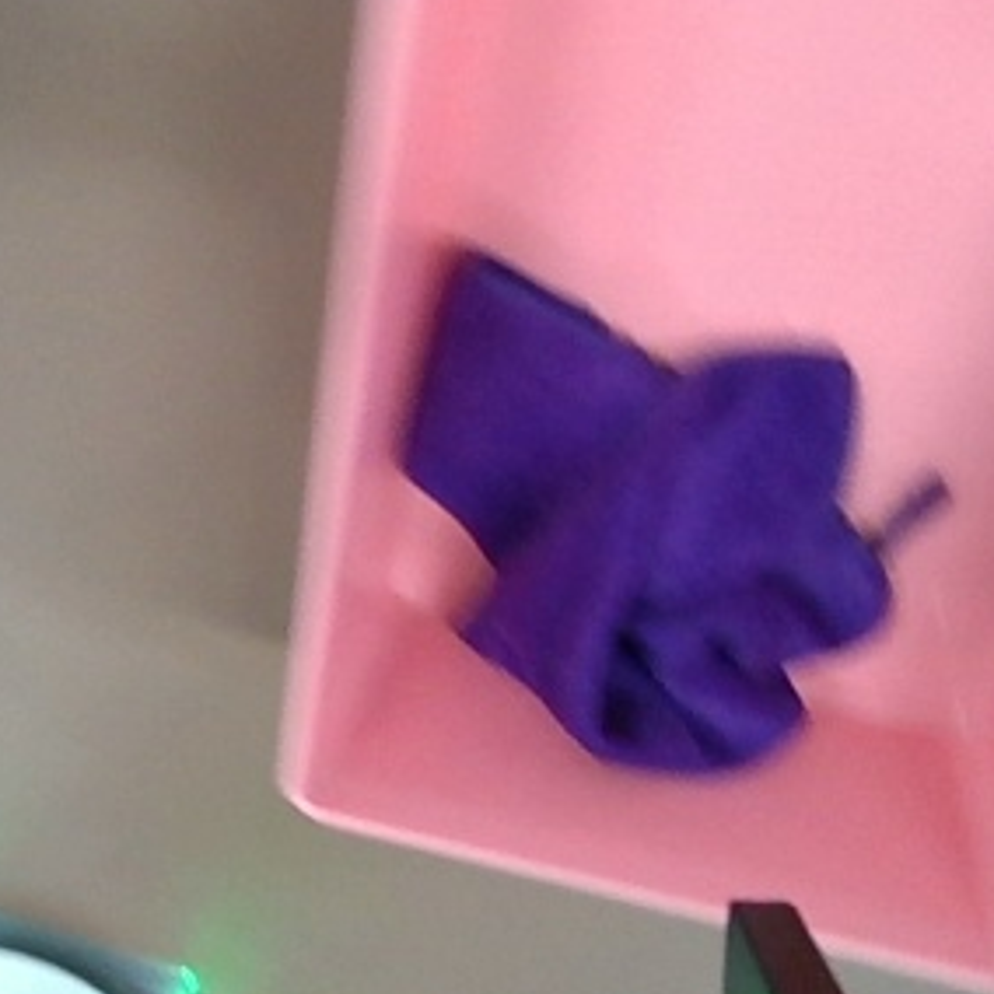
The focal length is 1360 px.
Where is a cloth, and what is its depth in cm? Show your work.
Location: (649, 523)
Edge pixels: (592, 751), (702, 357)
Size in pixels = sqrt((702 - 592)^2 + (751 - 357)^2) = 409 px
True size ≈ 13.3 cm
Depth = focal length * true size / size in pixels = 1360 * 13.3 / 409 = 44.2 cm
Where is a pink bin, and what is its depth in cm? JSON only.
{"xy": [358, 295], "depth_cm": 32.5}
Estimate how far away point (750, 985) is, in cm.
13.6
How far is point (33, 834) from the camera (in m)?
0.64
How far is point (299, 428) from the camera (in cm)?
47.7
